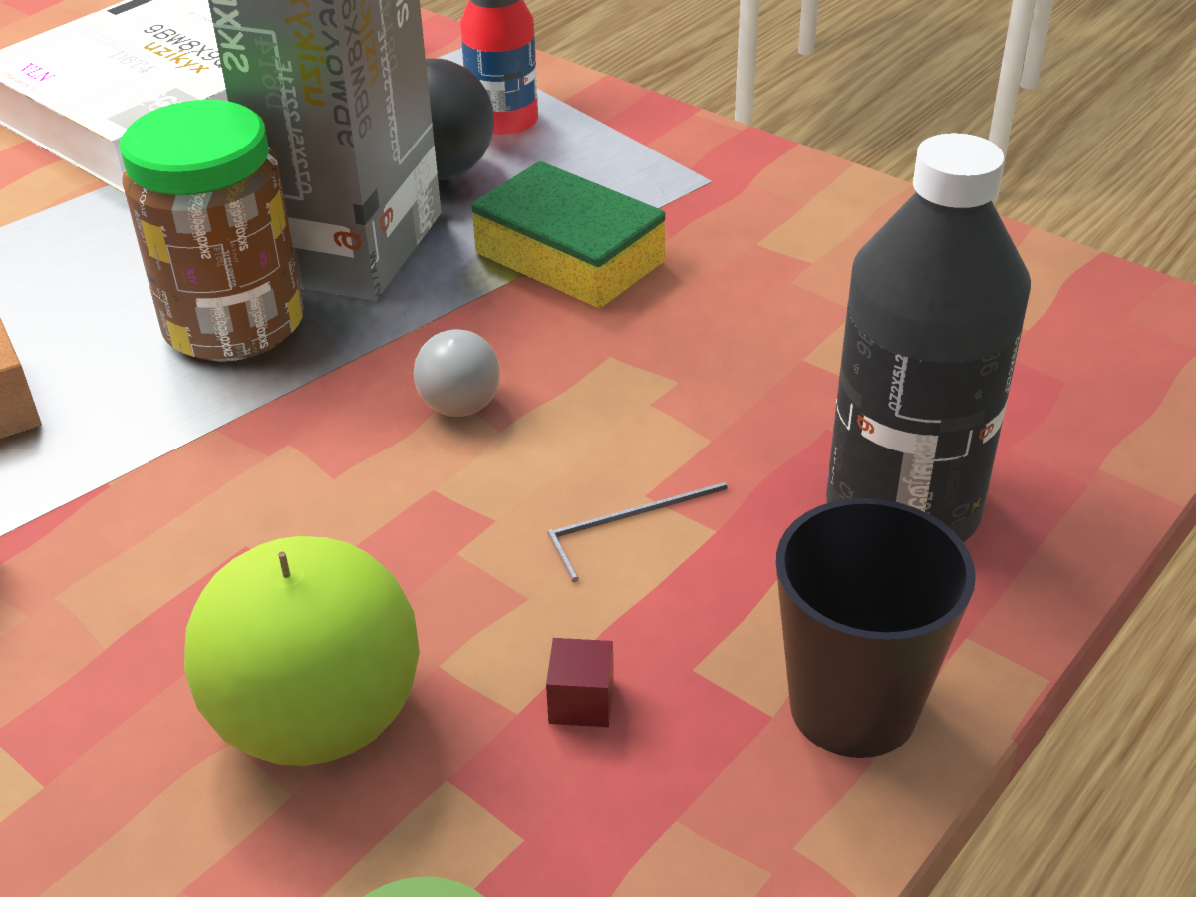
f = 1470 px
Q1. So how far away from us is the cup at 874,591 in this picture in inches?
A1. 21.2 inches

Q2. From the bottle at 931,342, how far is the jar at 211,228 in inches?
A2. 12.8 inches

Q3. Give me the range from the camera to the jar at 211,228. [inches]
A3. 25.9 inches

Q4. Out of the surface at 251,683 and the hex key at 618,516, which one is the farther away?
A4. The hex key at 618,516

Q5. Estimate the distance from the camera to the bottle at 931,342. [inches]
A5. 21.1 inches

